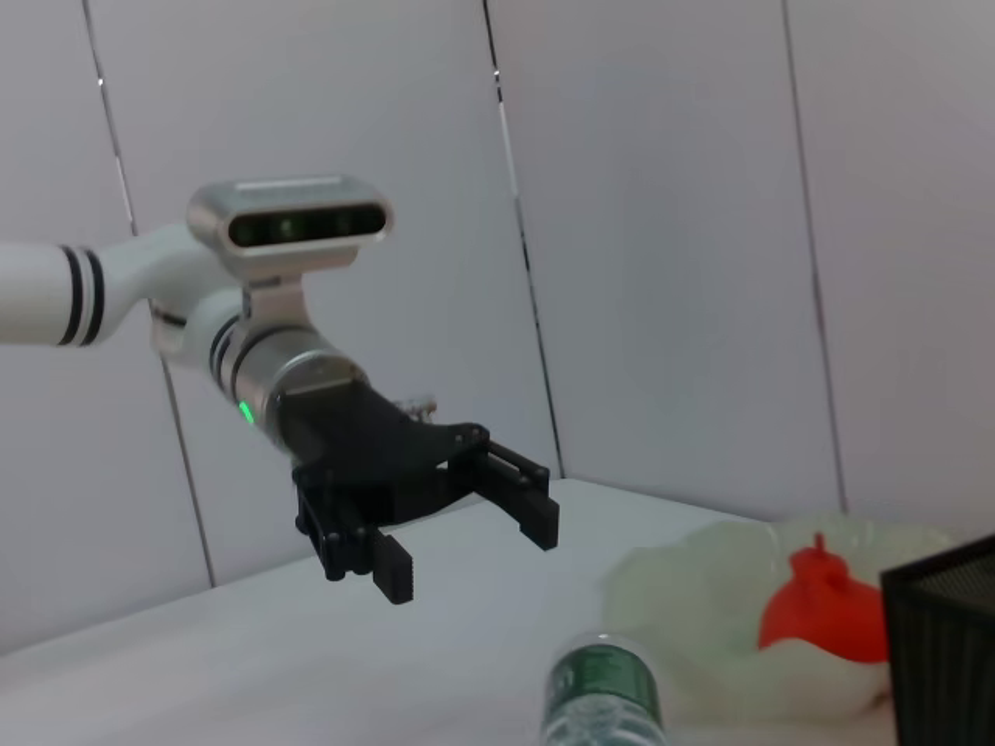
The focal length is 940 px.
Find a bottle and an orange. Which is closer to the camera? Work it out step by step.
Bottle: pixel (603, 700), depth: about 43.6 cm
Orange: pixel (812, 610), depth: about 50.8 cm
Depths: 43.6 < 50.8
Closer to the camera: bottle
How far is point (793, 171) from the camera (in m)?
0.729
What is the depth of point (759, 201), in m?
0.765
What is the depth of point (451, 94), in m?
1.011
